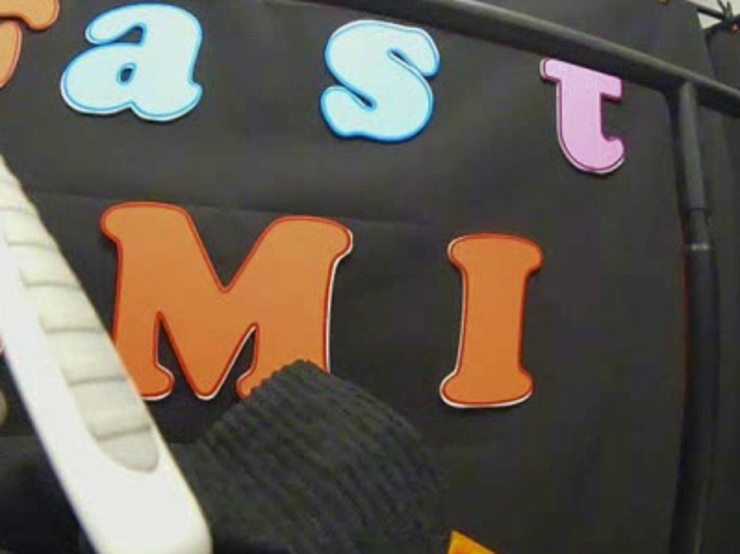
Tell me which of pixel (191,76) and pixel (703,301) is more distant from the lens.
Probably pixel (191,76).
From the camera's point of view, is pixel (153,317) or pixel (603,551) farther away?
Pixel (603,551) is more distant.
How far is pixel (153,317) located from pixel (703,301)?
Around 72.3 centimetres.
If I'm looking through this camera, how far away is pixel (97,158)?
82.1 centimetres or so.
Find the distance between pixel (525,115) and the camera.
About 99.4 centimetres.
